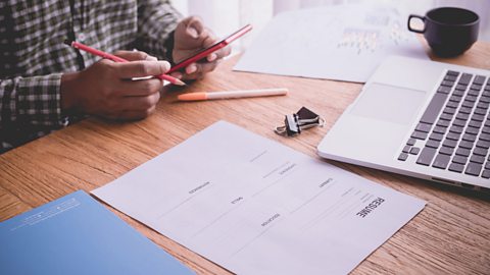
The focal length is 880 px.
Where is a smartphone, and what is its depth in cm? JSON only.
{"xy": [210, 49], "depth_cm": 116.2}
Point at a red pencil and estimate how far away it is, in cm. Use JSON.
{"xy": [117, 59], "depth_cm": 113.8}
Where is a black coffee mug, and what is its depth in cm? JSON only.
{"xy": [448, 30], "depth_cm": 118.8}
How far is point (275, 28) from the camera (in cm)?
132.8
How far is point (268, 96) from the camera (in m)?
1.145
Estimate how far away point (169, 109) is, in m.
1.127
